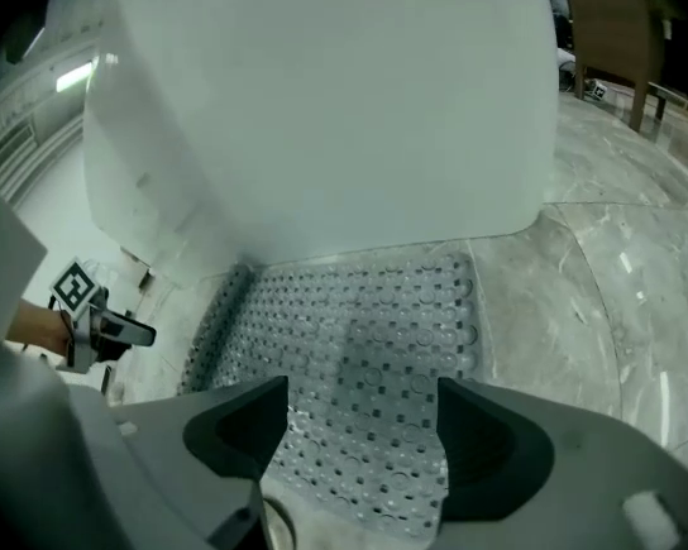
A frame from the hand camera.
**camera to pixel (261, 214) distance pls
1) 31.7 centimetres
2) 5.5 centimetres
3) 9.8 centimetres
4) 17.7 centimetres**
1

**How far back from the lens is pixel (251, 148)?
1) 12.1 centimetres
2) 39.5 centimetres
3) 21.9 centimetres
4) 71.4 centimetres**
3

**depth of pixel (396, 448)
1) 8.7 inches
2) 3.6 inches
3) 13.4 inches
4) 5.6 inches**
4

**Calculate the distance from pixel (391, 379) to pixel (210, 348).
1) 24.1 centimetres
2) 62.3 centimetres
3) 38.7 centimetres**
3

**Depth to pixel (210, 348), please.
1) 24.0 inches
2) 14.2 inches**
2

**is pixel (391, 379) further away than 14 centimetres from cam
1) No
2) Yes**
2

